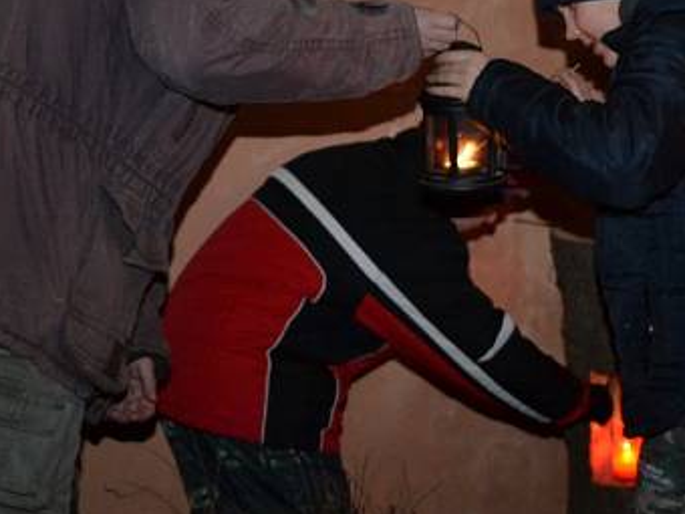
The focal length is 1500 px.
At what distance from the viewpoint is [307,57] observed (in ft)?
7.86

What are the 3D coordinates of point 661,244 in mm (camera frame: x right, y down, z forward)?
(567, -21, 2634)

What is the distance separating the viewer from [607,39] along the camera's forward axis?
2751mm

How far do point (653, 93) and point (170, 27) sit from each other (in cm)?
82

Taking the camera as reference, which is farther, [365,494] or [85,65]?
[365,494]

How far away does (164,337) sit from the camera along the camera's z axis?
2.81 meters

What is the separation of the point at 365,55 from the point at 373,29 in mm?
54

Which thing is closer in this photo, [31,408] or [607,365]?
[31,408]

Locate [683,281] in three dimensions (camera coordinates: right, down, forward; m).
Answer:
(0.60, 0.04, 2.62)

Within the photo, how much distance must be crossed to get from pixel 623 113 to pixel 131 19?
0.83 m

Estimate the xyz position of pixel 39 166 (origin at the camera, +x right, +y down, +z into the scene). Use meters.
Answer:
(-0.46, -0.14, 2.30)

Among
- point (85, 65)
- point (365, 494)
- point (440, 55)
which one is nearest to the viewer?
point (85, 65)

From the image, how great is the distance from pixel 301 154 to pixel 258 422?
2.13 ft

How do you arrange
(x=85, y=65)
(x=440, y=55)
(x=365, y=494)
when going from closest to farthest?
(x=85, y=65) → (x=440, y=55) → (x=365, y=494)

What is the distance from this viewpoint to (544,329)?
3.88m

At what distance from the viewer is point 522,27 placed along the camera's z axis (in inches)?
147

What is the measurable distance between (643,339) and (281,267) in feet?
2.37

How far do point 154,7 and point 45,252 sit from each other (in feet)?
1.34

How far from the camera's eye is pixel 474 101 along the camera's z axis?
8.88 ft

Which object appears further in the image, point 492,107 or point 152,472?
point 152,472

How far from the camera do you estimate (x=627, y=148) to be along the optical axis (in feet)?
8.13

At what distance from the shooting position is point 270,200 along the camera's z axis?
2992 mm

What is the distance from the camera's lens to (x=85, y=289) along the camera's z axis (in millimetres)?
2366
